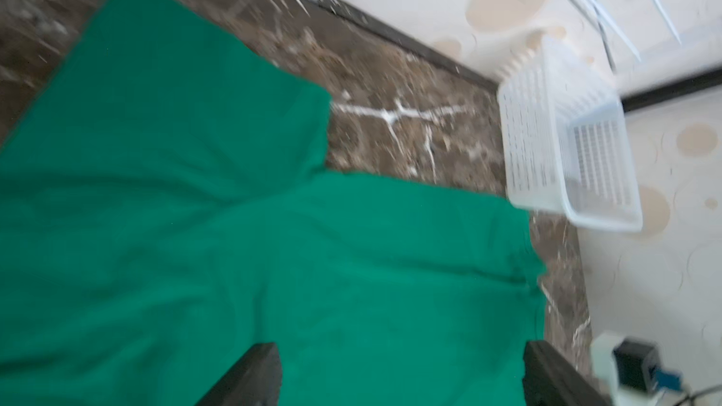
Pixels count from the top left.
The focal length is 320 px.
If the robot picked up the cloth at (161,235) and set it down at the white perforated basket at (553,148), would the object move farther from the camera or closer to the camera? Answer: farther
Should the white perforated basket at (553,148) go left or right, in this view, to end up in line with the gripper? Answer: left
Is the robot's gripper left of the cloth at (161,235) in this frame? Return a boolean. Answer: false
Which direction on screen, down or up, brings the white perforated basket at (553,148) to the cloth at (161,235)? Answer: down
